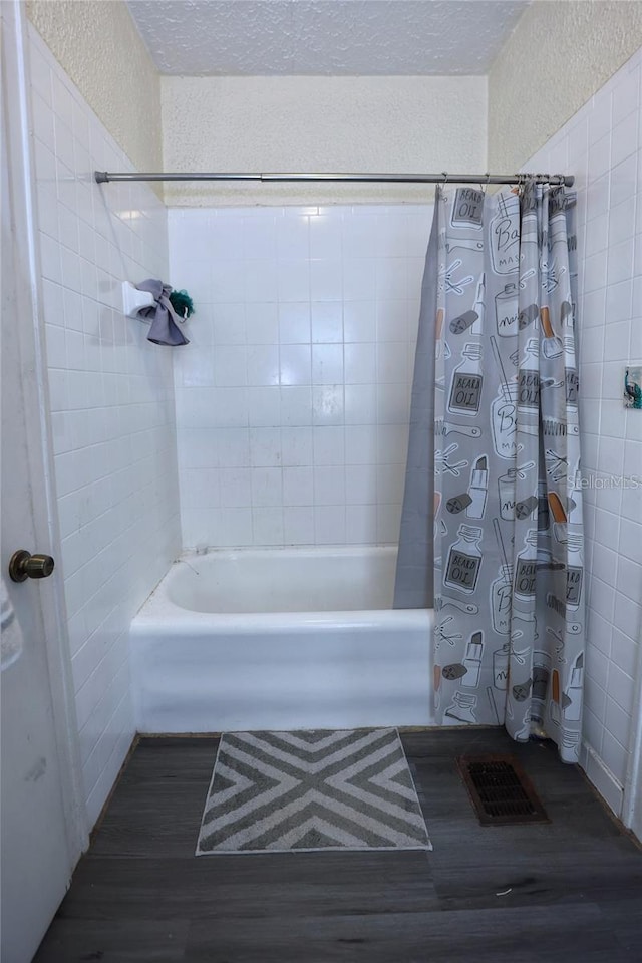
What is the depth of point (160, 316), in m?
1.76
